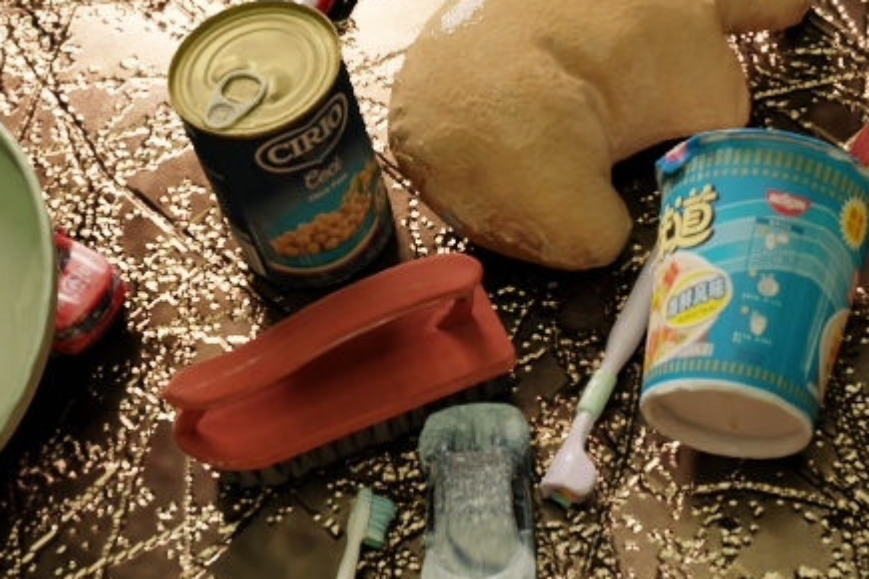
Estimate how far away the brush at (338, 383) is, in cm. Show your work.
Edge pixels: (174, 441), (494, 309)
Real span across the line of sight ≈ 14.6 cm
Span in pixels = √((494 − 174)² + (441 − 309)²) = 346 px
Focal length ≈ 1830 px
Depth = focal length × real span / span in pixels = 1830 × 14.6 / 346 = 77.2 cm
